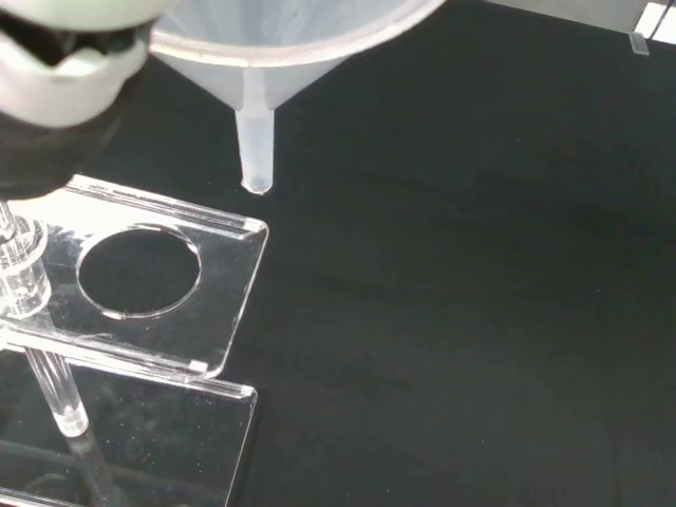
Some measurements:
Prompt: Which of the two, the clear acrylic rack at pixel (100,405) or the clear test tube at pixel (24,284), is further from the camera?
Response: clear acrylic rack

